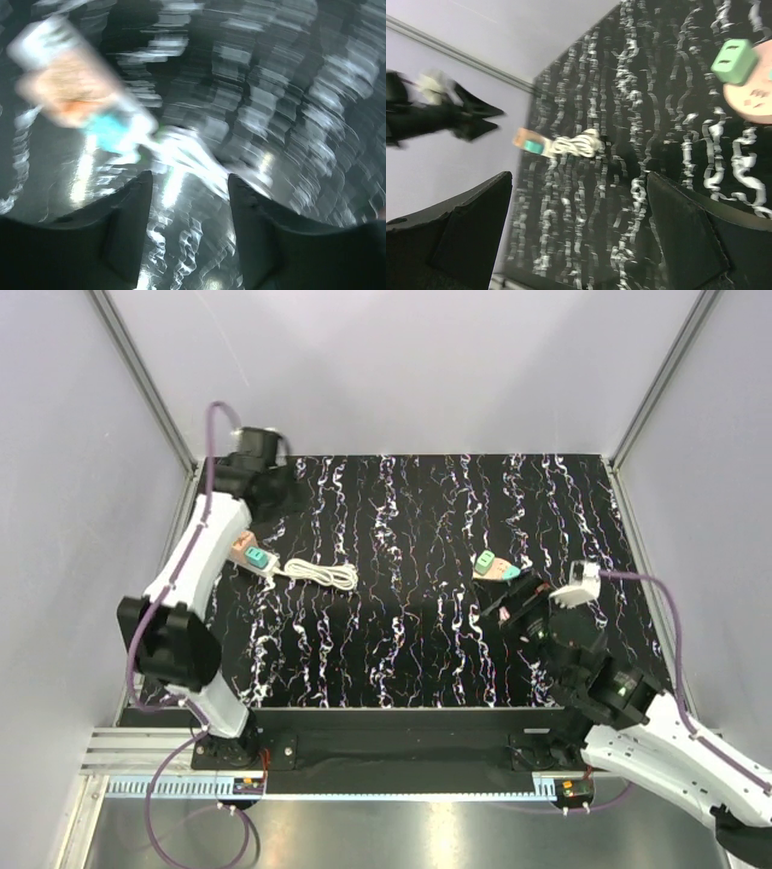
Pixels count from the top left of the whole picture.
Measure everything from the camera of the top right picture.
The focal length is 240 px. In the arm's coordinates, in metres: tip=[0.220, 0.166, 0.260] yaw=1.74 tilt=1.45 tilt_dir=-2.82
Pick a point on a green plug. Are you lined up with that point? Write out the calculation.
Green plug: at (735, 60)
Where the gripper would land if lowered straight down: (742, 224)
Error right in the image: about 0.073 m (measured parallel to the ground, though from here the point appears left of the landing spot)
Error up in the image: about 0.163 m
Image right, in the arm's axes = (cos(yaw), sin(yaw)) = (cos(1.74), sin(1.74)) = (-0.168, 0.986)
Image up, in the arm's axes = (-sin(yaw), cos(yaw)) = (-0.986, -0.168)
Move = error right * image right + error up * image up = 0.073 * (-0.168, 0.986) + 0.163 * (-0.986, -0.168) = (-0.173, 0.045) m
Target = tip + move = (0.220, 0.166) + (-0.173, 0.045) = (0.047, 0.211) m
Length of the move = sqrt((-0.173)^2 + 0.045^2) = 0.179 m
Lined up (within 0.02 m)? 0.179 >= 0.02, so no
